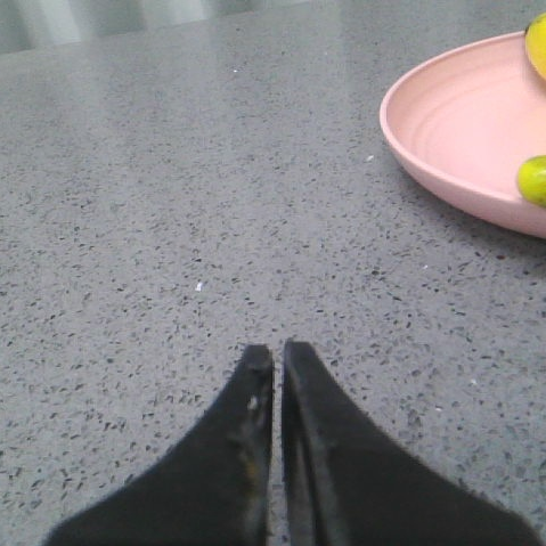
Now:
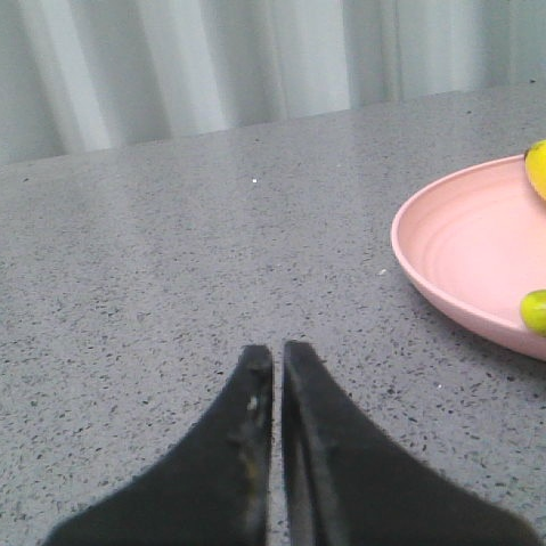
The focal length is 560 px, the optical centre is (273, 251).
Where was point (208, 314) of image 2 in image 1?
[185, 203]
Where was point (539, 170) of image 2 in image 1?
[540, 45]
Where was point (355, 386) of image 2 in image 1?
[338, 269]
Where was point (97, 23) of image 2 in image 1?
out of view
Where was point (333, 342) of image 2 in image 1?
[316, 228]
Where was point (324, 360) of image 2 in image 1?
[307, 245]
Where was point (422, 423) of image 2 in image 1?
[406, 301]
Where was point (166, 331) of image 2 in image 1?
[142, 220]
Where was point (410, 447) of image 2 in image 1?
[394, 324]
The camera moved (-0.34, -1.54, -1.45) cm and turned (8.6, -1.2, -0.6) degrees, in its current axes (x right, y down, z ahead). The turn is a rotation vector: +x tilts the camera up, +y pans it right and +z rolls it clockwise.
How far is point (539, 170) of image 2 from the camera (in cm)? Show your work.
Match in image 1: (540, 45)
Lens distortion: small
Corrected for the turn = (540, 45) rotated by (-8.6, 1.2, 0.6) degrees = (545, 137)
Parallax in y = 137 − 170 = -33 px
Pixels from centre = 137 − 251 = -114 px
Depth = (focal length × move down − pixels from centre × move ahead) / parallax = (560 × (-1.54) − (-114) × (-1.45)) / (-33) = (-862.4 − 165.3) / (-33) = -1027.7 / (-33) = 31.1 cm
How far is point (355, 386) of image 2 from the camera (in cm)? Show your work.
Match in image 1: (338, 269)
Lens distortion: small
Corrected for the turn = (338, 269) rotated by (-8.6, 1.2, 0.6) degrees = (350, 355)
Parallax in y = 355 − 386 = -31 px
Pixels from centre = 355 − 251 = 104 px
Depth = (focal length × move down − pixels from centre × move ahead) / parallax = (560 × (-1.54) − 104 × (-1.45)) / (-31) = (-862.4 − (-150.8)) / (-31) = -711.6 / (-31) = 23.0 cm
